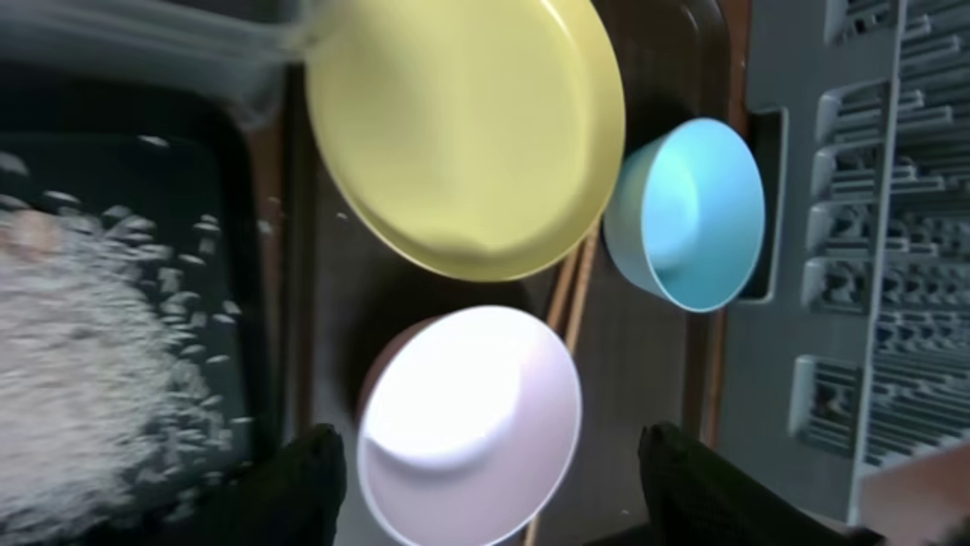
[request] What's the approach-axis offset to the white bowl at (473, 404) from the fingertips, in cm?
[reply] 14.8
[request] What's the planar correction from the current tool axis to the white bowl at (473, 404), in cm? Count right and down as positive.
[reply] -0.8, 11.7
